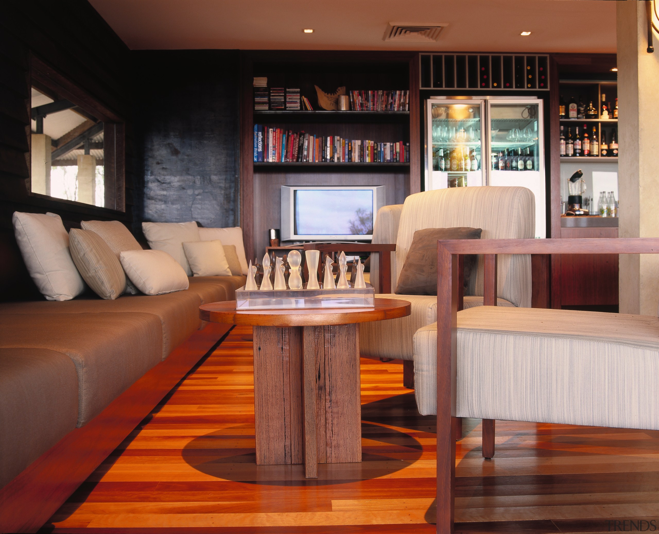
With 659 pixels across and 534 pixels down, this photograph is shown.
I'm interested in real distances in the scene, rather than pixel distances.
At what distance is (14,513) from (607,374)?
45.5 inches

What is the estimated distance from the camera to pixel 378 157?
5203mm

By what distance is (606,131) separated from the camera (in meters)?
5.50

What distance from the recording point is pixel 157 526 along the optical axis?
47.4 inches

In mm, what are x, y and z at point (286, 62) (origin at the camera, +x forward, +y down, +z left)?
(5121, -1958, 408)

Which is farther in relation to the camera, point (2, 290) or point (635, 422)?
point (2, 290)

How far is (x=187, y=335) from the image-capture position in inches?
97.7

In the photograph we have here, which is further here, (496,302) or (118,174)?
(118,174)

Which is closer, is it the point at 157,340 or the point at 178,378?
the point at 157,340

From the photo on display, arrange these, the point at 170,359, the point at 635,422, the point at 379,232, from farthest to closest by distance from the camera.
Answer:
1. the point at 379,232
2. the point at 170,359
3. the point at 635,422

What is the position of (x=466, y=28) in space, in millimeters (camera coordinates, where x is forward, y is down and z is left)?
(4590, -2049, -1176)

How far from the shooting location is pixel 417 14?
4.34 metres

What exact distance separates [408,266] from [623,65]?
185 centimetres

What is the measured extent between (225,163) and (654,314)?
3803 millimetres

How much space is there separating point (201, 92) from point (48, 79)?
1906 mm

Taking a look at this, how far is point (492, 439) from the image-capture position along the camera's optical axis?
5.24 ft

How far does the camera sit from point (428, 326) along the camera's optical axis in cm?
127

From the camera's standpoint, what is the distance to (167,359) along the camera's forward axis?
2.20 meters

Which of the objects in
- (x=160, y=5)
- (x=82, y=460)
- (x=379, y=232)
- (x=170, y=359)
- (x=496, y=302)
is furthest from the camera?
(x=160, y=5)

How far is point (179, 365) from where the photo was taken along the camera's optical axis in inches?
96.7

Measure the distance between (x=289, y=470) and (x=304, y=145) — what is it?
4.04 metres

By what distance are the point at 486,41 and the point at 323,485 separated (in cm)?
460

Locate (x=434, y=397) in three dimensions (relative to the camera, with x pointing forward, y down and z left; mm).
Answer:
(1143, 279, -224)
